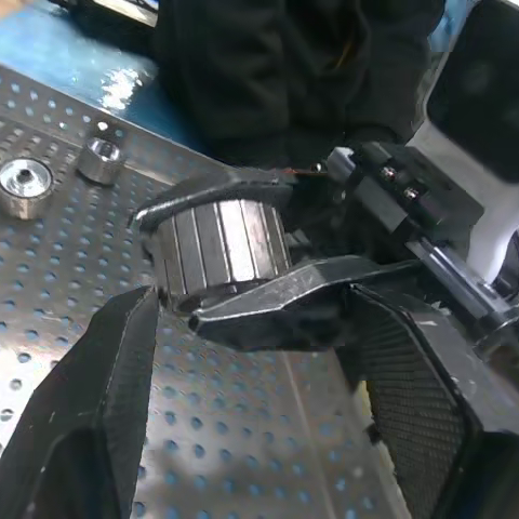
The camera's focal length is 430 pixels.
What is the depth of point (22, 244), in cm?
24.7
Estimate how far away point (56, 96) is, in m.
0.344
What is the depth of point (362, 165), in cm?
13.6
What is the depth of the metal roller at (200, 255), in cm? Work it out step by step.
True span ≈ 3.9 cm
Opposite edges: (157, 272), (281, 224)
Apparent span = √((281 - 157)² + (272 - 224)²) = 133 px
Distance from the camera = focal length × true span / apparent span = 430 × 3.9 / 133 = 12.6 cm
